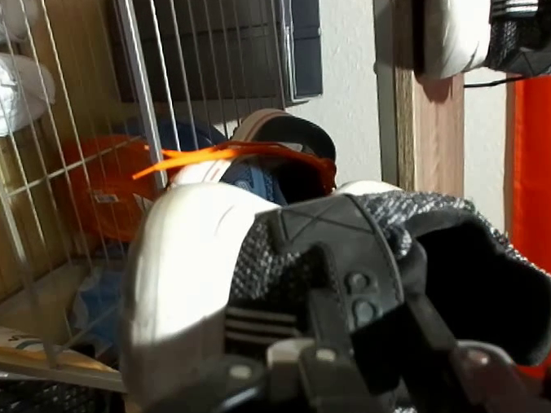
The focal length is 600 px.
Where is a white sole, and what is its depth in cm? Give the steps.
Position in the image: (456, 28)
Edge pixels: (425, 21), (490, 25)
Apparent size = √((490 − 425)² + (25 − 21)²) = 65 px
Real size ≈ 3.8 cm
Distance = focal length × real size ÷ apparent size = 600 × 3.8 ÷ 65 = 35.1 cm
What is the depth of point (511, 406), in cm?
10.2
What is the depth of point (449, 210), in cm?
18.9
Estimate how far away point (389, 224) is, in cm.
17.0
